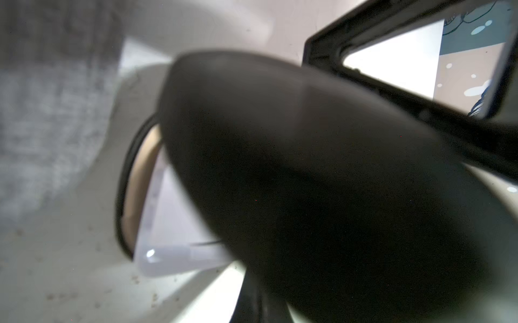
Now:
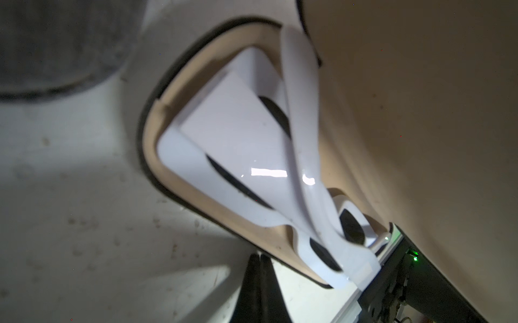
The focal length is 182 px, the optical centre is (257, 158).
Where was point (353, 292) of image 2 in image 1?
hidden
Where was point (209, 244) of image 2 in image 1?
[188, 287]
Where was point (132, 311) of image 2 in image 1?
out of view
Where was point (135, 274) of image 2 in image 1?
out of view
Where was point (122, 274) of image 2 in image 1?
out of view
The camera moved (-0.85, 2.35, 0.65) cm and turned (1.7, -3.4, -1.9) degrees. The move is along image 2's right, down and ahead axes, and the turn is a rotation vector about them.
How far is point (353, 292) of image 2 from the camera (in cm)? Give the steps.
Same point in image 1: hidden, so can't triangulate
Depth by eye ≈ 18.2 cm
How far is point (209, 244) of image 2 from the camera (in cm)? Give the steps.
Same point in image 1: (188, 287)
Lens distortion: small, but non-square pixels can throw off triangulation
Depth by eye ≈ 8.0 cm
